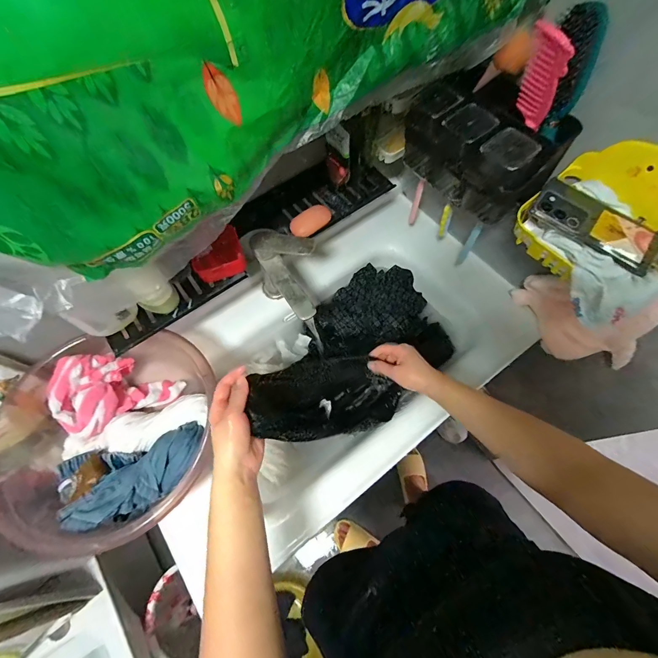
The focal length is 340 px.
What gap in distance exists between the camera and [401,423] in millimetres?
623

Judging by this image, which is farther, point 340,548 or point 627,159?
point 340,548

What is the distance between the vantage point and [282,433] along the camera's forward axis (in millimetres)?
442

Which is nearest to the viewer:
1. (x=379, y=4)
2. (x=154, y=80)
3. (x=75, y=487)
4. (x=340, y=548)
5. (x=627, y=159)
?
(x=154, y=80)

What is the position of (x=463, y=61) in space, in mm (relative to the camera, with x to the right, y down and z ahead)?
(164, -327, 412)

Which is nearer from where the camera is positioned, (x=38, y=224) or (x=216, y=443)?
(x=38, y=224)

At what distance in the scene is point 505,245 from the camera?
68.1 cm

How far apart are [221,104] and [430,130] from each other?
1.127 ft

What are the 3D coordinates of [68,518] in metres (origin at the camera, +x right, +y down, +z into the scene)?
(-0.370, 0.269, 0.479)

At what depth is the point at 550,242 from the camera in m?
0.486

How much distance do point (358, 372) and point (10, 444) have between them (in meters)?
0.579

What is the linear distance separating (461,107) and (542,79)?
110 millimetres

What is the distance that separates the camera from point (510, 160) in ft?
1.503

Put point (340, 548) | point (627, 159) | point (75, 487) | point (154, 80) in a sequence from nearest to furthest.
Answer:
point (154, 80) → point (627, 159) → point (75, 487) → point (340, 548)

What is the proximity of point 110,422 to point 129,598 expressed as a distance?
67.0 cm

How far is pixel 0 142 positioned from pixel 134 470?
463 millimetres

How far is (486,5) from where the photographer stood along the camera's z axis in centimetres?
38.6

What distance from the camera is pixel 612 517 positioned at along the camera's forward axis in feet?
1.073

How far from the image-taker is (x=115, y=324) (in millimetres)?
522

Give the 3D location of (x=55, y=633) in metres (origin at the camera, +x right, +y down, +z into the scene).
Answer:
(-0.647, 0.720, 0.798)

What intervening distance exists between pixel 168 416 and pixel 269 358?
0.236 metres

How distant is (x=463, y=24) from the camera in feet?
1.274

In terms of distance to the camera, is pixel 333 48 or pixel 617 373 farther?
pixel 617 373
